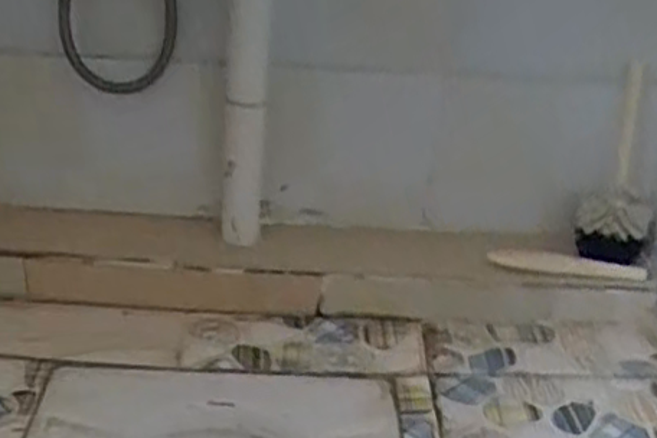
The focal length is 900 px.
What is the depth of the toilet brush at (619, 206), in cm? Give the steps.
Opposite edges: (631, 62), (631, 266)
Real size parallel to the image plane ≈ 27.3 cm
Size in pixels = 266 − 62 = 204 px
Distance = focal length × real size ÷ size in pixels = 900 × 27.3 ÷ 204 = 120.4 cm
